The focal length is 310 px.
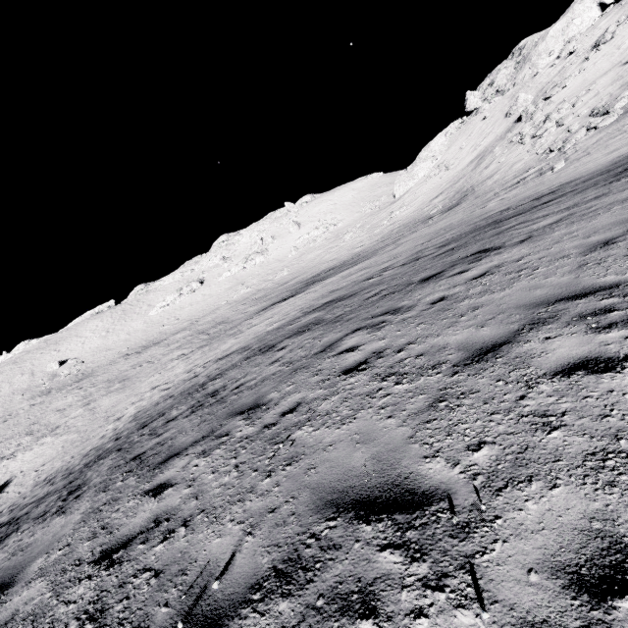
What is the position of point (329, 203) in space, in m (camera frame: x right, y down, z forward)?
(3.47, -25.16, 71.56)

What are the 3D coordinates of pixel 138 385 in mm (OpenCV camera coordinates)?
(-16787, 6818, 30094)

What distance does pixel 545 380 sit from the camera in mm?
3123

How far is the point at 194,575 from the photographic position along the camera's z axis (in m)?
2.84

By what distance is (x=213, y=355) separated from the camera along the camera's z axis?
20.3 m

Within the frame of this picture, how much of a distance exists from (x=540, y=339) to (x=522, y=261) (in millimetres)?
4060

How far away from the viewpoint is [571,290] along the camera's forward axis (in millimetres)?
4656

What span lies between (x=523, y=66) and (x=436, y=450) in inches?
2441

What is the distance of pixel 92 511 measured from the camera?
212 inches

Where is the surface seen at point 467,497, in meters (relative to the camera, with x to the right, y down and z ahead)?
(1.14, 1.37, 2.33)

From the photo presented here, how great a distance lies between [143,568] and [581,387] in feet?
15.3

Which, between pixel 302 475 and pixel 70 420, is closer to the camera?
pixel 302 475

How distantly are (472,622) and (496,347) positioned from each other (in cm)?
309

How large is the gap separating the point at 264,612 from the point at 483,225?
54.7 ft

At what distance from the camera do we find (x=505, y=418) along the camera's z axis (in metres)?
2.88

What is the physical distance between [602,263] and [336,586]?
604 cm

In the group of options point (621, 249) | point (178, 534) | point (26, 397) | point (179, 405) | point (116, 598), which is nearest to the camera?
point (116, 598)

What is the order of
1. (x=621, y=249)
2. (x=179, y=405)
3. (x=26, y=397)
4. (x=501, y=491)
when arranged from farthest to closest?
(x=26, y=397)
(x=179, y=405)
(x=621, y=249)
(x=501, y=491)

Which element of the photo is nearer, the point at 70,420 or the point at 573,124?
the point at 573,124

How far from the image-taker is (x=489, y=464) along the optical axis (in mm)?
2516

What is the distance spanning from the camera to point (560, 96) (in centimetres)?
3241

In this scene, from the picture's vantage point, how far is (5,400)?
50125mm
